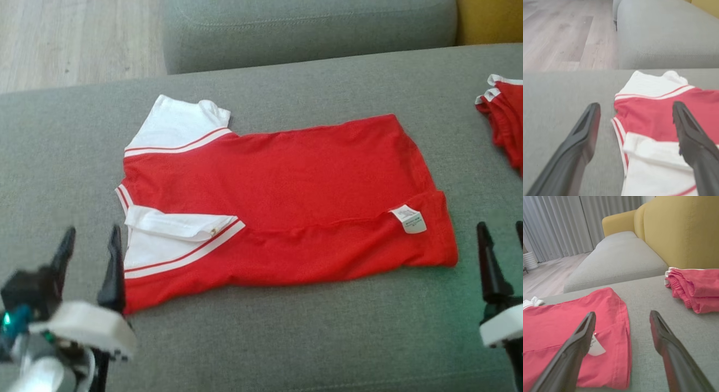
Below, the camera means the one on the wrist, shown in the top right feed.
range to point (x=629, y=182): 21.4 centimeters
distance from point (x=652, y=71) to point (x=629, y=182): 29.7 centimeters
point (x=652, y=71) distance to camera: 45.4 centimeters
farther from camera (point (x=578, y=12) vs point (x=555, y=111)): Point (x=578, y=12)
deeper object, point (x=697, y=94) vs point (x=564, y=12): Point (x=564, y=12)
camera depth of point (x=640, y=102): 31.4 centimeters
